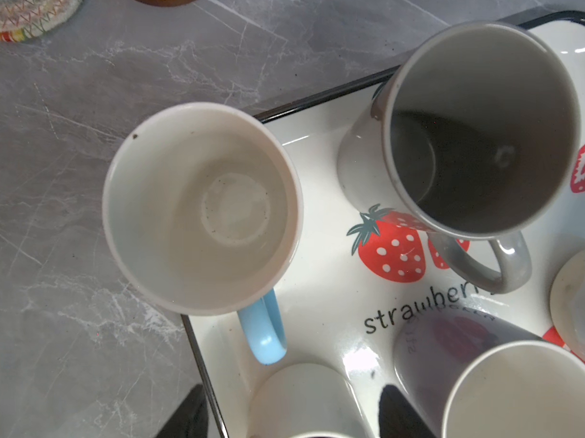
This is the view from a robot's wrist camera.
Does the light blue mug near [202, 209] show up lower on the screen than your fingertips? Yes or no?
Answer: no
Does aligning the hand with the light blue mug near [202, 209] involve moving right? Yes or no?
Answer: no
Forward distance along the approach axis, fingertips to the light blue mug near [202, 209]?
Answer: approx. 14.9 centimetres
